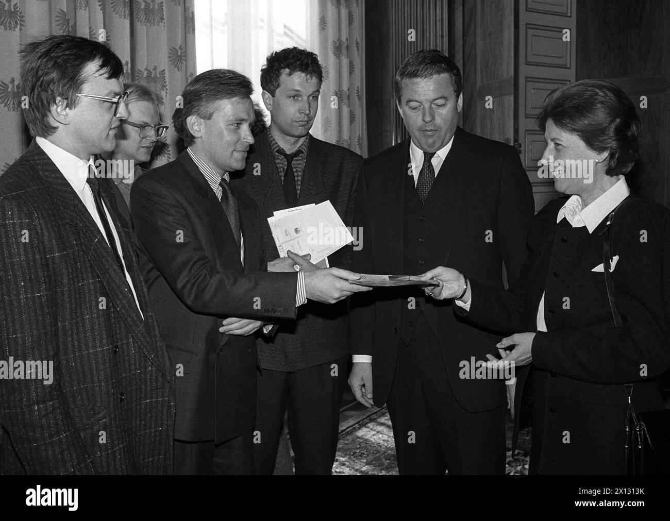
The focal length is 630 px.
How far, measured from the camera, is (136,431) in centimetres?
185

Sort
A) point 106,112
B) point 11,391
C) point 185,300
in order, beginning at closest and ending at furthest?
point 11,391, point 106,112, point 185,300

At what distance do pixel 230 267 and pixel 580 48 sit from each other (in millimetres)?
4497

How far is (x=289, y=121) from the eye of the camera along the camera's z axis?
9.04ft

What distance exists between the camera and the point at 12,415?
154 cm

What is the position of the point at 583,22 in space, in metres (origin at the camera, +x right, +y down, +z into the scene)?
(2.18, -2.08, 5.53)

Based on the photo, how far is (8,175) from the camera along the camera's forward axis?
1646 millimetres

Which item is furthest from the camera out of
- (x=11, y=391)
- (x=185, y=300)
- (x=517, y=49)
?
(x=517, y=49)

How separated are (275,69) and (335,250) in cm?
91

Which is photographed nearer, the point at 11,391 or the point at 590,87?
the point at 11,391

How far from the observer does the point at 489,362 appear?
2182 millimetres

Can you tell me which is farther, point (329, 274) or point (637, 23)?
point (637, 23)

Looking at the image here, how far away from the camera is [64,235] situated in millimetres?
1650

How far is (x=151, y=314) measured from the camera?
1924 millimetres

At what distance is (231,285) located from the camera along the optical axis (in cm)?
218

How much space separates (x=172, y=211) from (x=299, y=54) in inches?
42.8

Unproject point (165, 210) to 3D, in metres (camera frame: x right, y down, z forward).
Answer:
(-0.59, -0.17, 2.20)

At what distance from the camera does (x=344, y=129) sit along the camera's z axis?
6066 mm

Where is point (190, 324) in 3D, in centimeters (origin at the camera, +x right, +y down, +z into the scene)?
(-50, 22, 220)

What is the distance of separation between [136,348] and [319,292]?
70cm

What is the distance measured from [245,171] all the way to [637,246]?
1.63 metres

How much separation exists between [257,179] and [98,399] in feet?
4.35

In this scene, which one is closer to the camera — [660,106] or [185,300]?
[185,300]
